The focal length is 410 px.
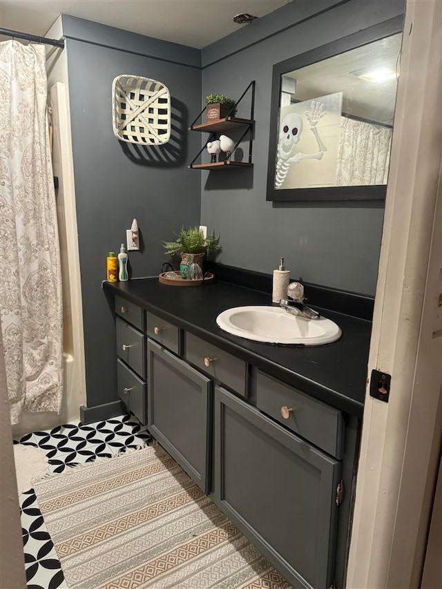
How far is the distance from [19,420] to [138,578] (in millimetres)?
1189

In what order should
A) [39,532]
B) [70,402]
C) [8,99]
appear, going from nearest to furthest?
[39,532] → [8,99] → [70,402]

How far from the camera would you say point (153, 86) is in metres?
2.29

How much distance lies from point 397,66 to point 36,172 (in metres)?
1.73

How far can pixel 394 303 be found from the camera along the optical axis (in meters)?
0.73

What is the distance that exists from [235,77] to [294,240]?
0.96 m

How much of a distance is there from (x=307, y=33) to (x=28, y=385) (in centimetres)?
223

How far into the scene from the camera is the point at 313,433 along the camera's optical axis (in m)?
1.13

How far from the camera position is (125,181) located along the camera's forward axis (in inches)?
91.8

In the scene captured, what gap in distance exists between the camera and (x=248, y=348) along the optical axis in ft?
4.32

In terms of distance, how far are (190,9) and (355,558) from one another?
220cm

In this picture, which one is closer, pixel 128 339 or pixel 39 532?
pixel 39 532

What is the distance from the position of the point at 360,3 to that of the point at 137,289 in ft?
5.11

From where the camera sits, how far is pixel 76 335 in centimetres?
238

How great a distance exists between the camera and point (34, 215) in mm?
2168

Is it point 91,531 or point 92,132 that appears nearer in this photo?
point 91,531

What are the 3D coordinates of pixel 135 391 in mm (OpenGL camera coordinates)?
(-456, -517, -2215)

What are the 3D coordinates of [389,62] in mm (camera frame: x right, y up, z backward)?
(595, 821, -1465)

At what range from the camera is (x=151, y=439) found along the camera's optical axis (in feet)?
7.57

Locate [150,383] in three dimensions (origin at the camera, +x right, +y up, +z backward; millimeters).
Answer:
(-351, -441, -2051)

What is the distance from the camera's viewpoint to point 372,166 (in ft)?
5.09

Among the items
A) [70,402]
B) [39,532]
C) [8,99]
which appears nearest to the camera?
[39,532]
